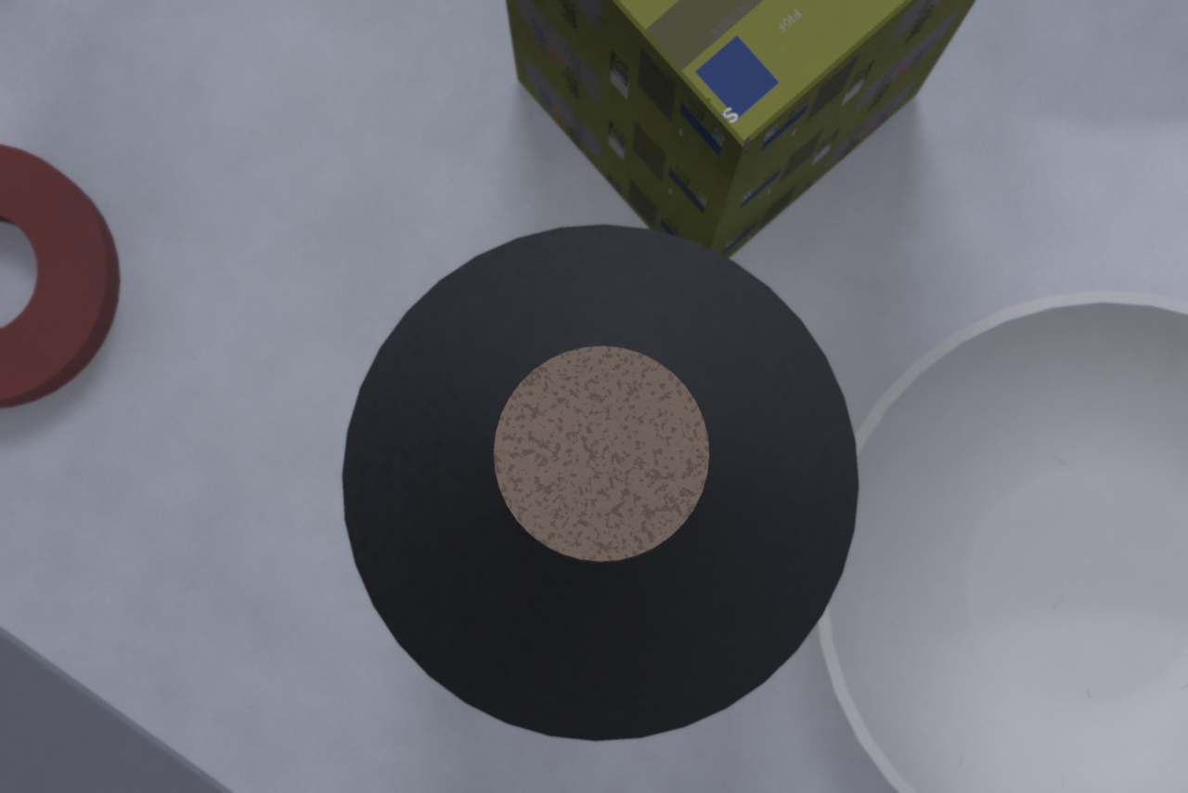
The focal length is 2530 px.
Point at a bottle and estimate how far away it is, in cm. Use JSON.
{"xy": [600, 482], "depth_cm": 35.1}
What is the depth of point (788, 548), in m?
0.407
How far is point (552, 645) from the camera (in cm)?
39.8
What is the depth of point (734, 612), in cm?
40.3
